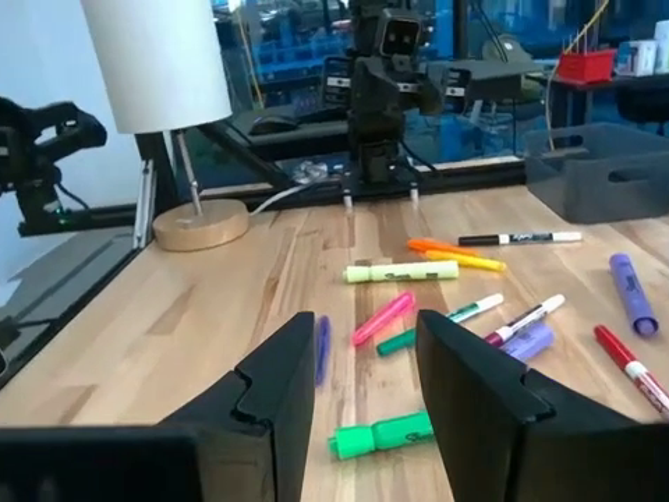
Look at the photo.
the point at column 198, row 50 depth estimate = 22.2 in.
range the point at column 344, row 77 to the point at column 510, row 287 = 11.9 in.
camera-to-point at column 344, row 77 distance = 20.9 in.
